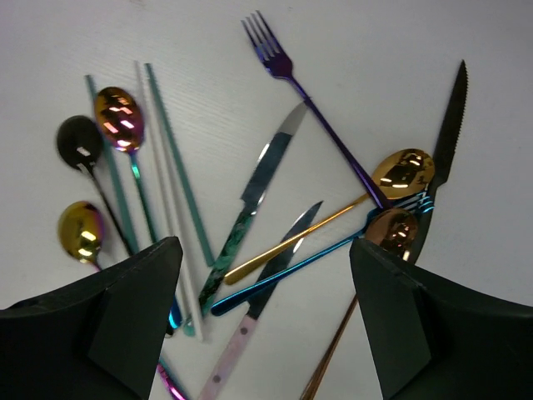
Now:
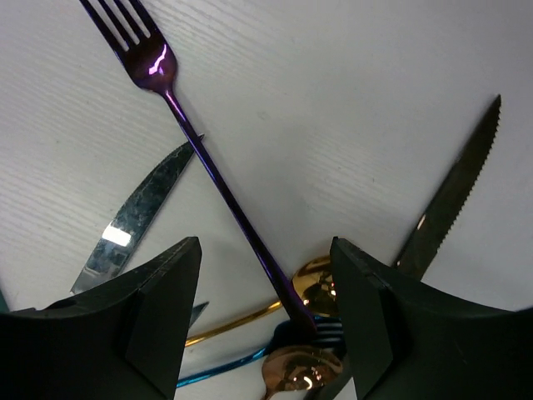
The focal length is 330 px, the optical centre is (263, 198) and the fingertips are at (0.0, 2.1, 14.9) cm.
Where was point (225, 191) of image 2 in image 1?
[326, 125]
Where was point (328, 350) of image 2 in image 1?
[409, 213]
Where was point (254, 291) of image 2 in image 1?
[350, 189]
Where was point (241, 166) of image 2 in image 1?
[333, 111]
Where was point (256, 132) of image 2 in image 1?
[338, 93]
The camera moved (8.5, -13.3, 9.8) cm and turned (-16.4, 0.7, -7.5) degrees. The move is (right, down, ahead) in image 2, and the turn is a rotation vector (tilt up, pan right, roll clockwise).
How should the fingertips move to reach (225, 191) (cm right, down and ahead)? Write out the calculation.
In image 1: (326, 125)
Lens distortion: small
With the camera's turn undone = (326, 125) rotated by (16.4, -0.7, 7.5) degrees = (345, 27)
Shift in y = 27 − 191 = -164 px
Pixels from centre = 27 − 198 = -171 px
Depth = (focal length × move down − pixels from centre × move ahead) ÷ shift = (330 × (-13.3) − (-171) × 9.8) ÷ (-164) = (-4389 − (-1675.8)) ÷ (-164) = -2713.2 ÷ (-164) = 16.5 cm
Right of the camera = (x − centre x) × depth ÷ focal length = (225 − 263) × 16.5 ÷ 330 = -1.9 cm
Down from the camera = (y − centre y) × depth ÷ focal length = (191 − 198) × 16.5 ÷ 330 = -0.3 cm
From the fingertips = (right, down, depth) − fingertips = (-1.9, -0.3, 16.5) − (0.0, 2.1, 14.9) = (-1.9, -2.4, 1.6) cm
If I closed now, would that point be between the fingertips? no
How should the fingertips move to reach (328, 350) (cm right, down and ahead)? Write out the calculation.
In image 1: (409, 213)
Lens distortion: small
With the camera's turn undone = (409, 213) rotated by (16.4, -0.7, 7.5) degrees = (410, 137)
Shift in y = 137 − 350 = -213 px
Pixels from centre = 137 − 198 = -61 px
Depth = (focal length × move down − pixels from centre × move ahead) ÷ shift = (330 × (-13.3) − (-61) × 9.8) ÷ (-213) = (-4389 − (-597.8)) ÷ (-213) = -3791.2 ÷ (-213) = 17.8 cm
Right of the camera = (x − centre x) × depth ÷ focal length = (328 − 263) × 17.8 ÷ 330 = 3.5 cm
Down from the camera = (y − centre y) × depth ÷ focal length = (350 − 198) × 17.8 ÷ 330 = 8.2 cm
From the fingertips = (right, down, depth) − fingertips = (3.5, 8.2, 17.8) − (0.0, 2.1, 14.9) = (3.5, 6.1, 2.9) cm
If I closed now, would that point be between the fingertips? no
